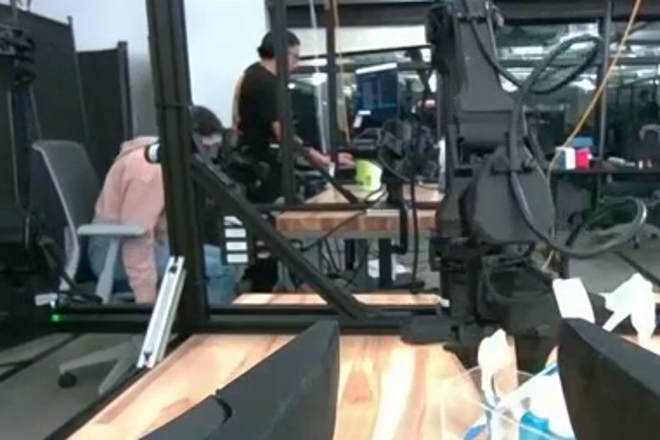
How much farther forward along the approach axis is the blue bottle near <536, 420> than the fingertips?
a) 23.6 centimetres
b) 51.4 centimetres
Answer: a
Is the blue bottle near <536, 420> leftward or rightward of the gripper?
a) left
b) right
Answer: b
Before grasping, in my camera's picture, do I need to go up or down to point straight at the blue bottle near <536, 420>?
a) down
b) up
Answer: a
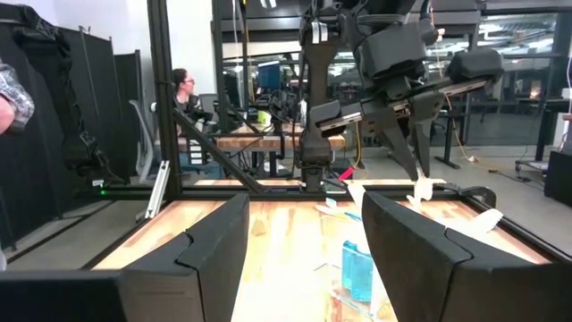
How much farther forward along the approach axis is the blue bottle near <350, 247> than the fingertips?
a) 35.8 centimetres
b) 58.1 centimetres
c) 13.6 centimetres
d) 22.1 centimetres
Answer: d
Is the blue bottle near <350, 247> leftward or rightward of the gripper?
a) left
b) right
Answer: b
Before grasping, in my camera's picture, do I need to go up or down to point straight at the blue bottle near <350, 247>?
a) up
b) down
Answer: b
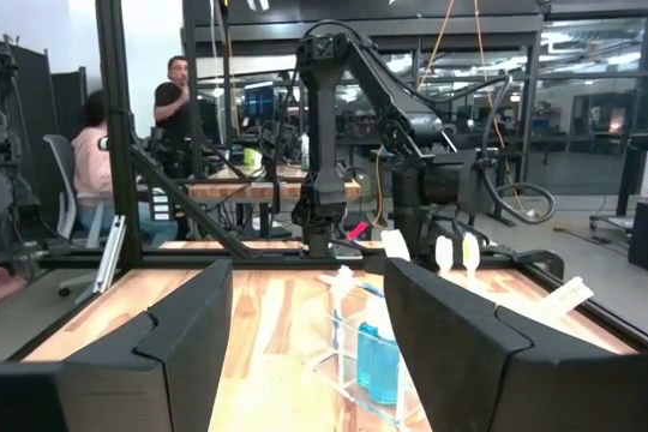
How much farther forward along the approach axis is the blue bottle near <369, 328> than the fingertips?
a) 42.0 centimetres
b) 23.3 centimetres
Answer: b
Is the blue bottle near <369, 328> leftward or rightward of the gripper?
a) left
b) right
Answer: b
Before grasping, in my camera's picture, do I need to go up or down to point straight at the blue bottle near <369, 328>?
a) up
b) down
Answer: b
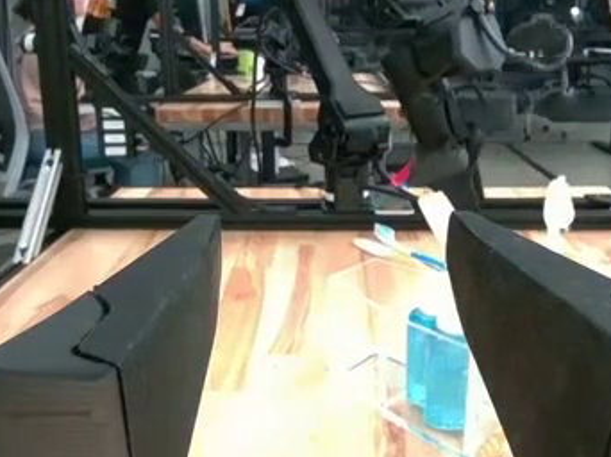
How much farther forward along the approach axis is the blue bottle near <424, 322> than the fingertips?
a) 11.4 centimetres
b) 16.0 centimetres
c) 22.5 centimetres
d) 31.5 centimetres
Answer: c
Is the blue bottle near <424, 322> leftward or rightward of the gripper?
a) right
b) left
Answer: a
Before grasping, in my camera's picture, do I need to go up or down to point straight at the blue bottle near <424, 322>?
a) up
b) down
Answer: b
